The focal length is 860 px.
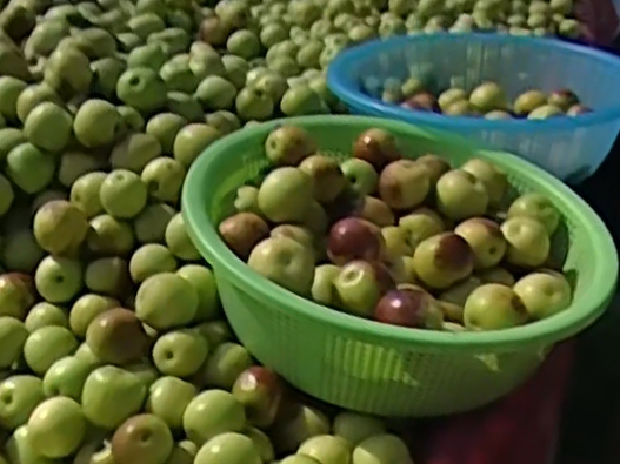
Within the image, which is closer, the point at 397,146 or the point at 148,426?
the point at 148,426

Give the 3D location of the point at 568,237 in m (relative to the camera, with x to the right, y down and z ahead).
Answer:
(0.181, 0.004, 0.591)

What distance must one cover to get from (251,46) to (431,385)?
0.72 meters

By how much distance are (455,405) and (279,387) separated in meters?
0.11

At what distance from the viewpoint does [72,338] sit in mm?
571

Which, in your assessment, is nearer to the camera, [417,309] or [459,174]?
[417,309]

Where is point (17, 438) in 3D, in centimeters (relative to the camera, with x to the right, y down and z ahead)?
(-16.8, 11.9, 50.6)

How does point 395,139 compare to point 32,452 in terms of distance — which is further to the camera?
point 395,139

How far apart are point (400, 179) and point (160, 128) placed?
205mm

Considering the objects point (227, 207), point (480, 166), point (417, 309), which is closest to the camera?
point (417, 309)

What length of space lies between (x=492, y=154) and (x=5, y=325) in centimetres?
38.1

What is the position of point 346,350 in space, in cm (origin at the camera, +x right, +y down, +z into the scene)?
(2.0, 6.4, 46.4)

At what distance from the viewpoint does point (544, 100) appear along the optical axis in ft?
2.84

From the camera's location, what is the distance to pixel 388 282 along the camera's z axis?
49.8 centimetres

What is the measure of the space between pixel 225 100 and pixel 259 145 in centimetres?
17.2

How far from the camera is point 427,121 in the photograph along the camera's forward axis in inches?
27.41

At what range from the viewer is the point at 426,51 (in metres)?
1.02

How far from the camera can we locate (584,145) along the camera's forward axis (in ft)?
2.36

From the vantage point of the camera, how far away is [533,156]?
2.619ft

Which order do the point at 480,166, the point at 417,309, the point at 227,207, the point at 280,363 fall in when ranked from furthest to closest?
the point at 480,166, the point at 227,207, the point at 280,363, the point at 417,309

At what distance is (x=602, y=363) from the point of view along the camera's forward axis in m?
0.97

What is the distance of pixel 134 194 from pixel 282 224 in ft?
0.39

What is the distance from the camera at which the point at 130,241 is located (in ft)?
2.00
